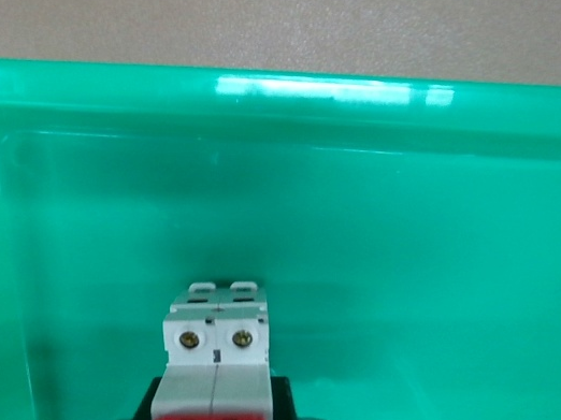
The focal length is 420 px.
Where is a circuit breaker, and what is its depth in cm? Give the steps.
Position in the image: (217, 388)
Edge pixels: (156, 392), (272, 392)
Apparent span = 272 − 156 = 116 px
Physical span ≈ 3.7 cm
Depth = focal length × physical span ÷ apparent span = 420 × 3.7 ÷ 116 = 13.4 cm
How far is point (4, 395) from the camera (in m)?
0.189
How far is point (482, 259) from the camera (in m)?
0.171
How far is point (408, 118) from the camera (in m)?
0.132
